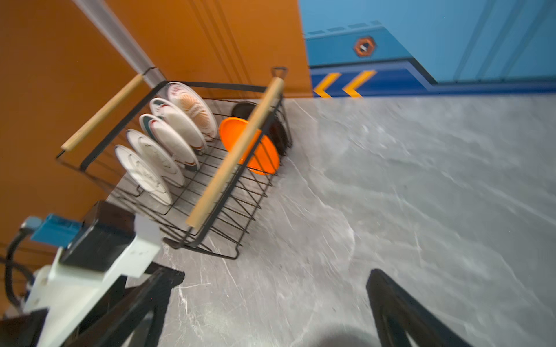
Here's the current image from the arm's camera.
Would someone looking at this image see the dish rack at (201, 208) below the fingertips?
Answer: no
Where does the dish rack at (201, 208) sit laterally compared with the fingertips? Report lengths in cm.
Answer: left by 8 cm
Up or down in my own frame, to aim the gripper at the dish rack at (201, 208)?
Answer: down
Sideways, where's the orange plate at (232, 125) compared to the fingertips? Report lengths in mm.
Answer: left by 78 mm
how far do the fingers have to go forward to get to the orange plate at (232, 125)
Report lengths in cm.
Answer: about 35 cm
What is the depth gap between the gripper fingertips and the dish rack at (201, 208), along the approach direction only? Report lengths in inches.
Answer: about 5 in
